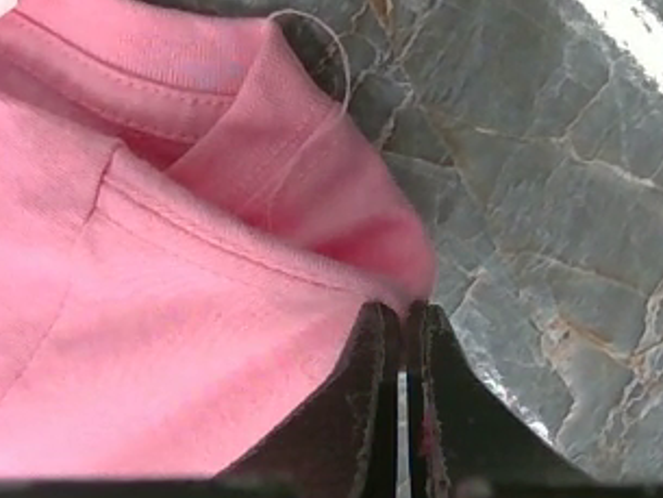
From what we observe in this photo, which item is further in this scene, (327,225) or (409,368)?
(327,225)

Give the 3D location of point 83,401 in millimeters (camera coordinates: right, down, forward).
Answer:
(-51, 31, 184)

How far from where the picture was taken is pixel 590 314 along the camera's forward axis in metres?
0.180

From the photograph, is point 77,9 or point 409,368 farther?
point 77,9

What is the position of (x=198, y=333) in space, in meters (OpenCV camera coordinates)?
(-0.026, 0.017, 0.173)

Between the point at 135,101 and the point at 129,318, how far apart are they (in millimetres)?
44

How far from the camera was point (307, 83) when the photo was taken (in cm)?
16.9

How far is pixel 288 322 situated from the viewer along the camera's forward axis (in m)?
0.168

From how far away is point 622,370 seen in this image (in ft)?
0.601

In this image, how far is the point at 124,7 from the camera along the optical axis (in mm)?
170

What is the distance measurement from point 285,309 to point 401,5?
0.063m

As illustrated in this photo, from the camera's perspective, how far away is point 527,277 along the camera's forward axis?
0.588 feet

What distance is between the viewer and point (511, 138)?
16.9 centimetres

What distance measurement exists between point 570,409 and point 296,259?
74mm

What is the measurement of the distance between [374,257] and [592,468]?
74mm

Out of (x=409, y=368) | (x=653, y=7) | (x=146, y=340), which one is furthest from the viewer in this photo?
(x=146, y=340)

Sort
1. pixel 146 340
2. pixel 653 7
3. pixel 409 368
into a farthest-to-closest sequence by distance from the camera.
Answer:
pixel 146 340 > pixel 653 7 > pixel 409 368

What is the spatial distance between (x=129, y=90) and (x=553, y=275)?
0.095 meters

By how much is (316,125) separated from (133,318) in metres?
0.053

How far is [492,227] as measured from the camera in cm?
17.7

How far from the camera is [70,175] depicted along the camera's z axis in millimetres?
169

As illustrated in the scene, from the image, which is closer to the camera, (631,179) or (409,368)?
(409,368)

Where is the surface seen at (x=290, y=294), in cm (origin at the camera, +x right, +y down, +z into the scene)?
(-0.8, 0.9, 16.6)
